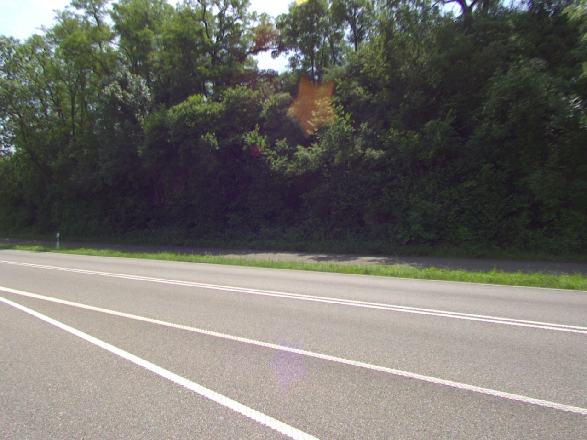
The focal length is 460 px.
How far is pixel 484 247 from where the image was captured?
18.3m

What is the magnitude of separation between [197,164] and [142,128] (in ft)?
13.8

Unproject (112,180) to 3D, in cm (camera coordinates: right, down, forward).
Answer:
(-1294, -274, 3159)

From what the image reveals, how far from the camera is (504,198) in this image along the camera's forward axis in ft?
64.4

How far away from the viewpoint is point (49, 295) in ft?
29.2

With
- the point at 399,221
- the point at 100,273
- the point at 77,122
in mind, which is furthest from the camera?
the point at 77,122

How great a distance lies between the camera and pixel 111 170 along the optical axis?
30343 mm

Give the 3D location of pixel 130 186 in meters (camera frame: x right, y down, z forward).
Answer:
(-12.73, -2.50, 34.72)

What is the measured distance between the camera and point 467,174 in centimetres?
2215

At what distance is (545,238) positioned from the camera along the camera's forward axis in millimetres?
17439

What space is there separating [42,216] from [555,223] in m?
43.5

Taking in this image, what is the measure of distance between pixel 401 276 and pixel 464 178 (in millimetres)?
9224

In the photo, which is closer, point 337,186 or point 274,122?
point 337,186

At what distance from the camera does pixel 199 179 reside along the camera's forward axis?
27.5 meters

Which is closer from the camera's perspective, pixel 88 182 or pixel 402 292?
pixel 402 292

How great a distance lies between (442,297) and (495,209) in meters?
11.0

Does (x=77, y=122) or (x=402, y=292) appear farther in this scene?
(x=77, y=122)

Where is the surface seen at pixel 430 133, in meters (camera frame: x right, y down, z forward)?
(5.51, -3.43, 19.29)

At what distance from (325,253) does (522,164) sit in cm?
852

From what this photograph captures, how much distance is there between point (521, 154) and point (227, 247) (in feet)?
48.5

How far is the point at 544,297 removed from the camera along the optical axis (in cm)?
863

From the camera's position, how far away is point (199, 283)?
421 inches

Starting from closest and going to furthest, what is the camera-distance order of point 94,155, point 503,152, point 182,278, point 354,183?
point 182,278 → point 503,152 → point 354,183 → point 94,155
